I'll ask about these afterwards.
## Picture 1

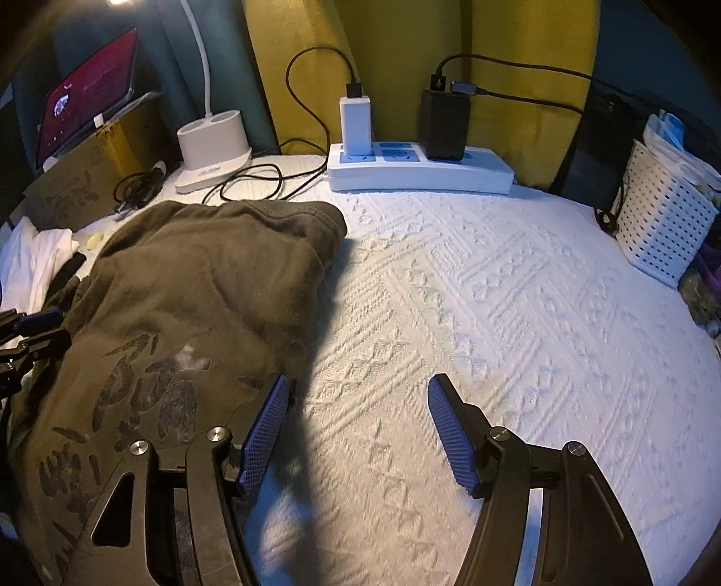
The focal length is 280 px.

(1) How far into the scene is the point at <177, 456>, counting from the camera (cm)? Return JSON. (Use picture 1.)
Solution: {"result_cm": 6.4}
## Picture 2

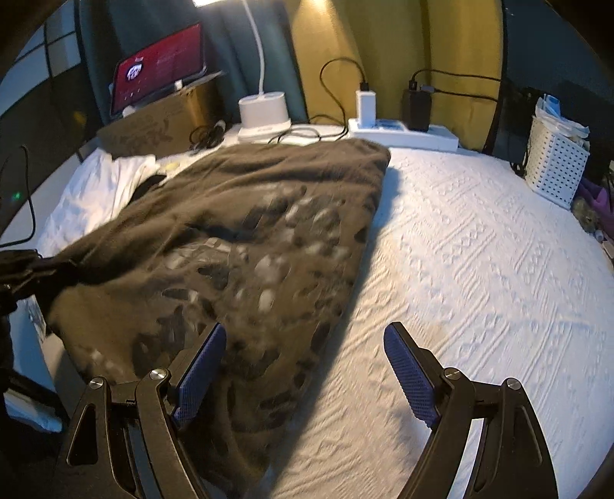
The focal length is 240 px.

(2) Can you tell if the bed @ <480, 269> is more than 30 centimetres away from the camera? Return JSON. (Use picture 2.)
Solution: {"result": false}
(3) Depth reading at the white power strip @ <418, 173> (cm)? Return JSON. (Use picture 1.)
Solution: {"result_cm": 23.1}
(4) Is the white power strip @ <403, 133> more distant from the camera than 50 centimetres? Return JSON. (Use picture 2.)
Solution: {"result": false}
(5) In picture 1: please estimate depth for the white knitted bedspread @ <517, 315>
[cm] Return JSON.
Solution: {"result_cm": 15.2}
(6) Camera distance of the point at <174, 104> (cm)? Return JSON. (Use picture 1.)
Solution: {"result_cm": 24.9}
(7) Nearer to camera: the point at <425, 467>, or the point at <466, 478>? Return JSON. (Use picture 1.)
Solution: {"result": "point at <466, 478>"}
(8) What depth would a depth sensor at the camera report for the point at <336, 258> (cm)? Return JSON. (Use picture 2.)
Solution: {"result_cm": 17.2}
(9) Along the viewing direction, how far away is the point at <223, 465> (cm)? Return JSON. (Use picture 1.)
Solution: {"result_cm": 6.3}
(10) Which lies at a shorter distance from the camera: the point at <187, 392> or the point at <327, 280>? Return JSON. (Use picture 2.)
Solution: {"result": "point at <187, 392>"}
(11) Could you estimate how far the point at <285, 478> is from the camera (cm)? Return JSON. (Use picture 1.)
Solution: {"result_cm": 10.5}
